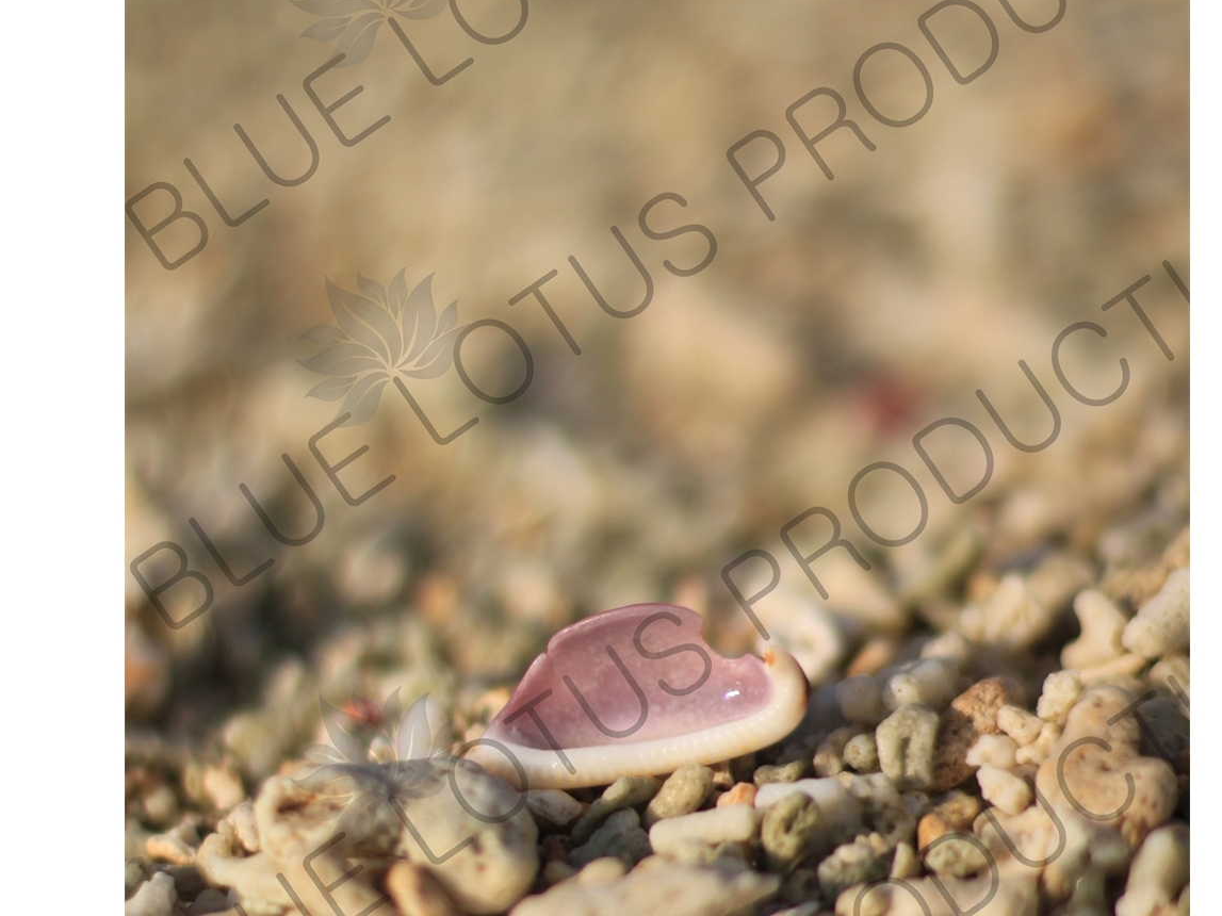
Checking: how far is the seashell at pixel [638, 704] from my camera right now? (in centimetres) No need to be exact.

11 cm

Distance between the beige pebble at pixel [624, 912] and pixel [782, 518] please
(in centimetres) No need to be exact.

3 cm

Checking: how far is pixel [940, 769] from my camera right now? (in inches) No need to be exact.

4 in

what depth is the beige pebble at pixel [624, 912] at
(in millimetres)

107 mm

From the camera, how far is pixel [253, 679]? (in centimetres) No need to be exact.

12 cm

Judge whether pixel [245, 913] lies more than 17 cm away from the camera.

No

